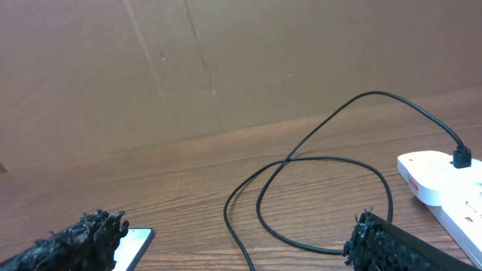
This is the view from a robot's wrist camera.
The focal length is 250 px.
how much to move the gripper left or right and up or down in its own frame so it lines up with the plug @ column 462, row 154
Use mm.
right 232 millimetres; down 53 millimetres

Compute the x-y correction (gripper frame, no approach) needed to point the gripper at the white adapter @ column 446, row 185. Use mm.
right 214 millimetres; down 82 millimetres

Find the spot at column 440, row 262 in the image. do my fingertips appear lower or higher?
higher

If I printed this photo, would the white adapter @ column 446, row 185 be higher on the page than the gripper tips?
yes

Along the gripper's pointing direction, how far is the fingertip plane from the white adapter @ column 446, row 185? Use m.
0.14 metres

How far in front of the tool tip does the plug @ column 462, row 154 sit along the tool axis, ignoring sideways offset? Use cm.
15 centimetres

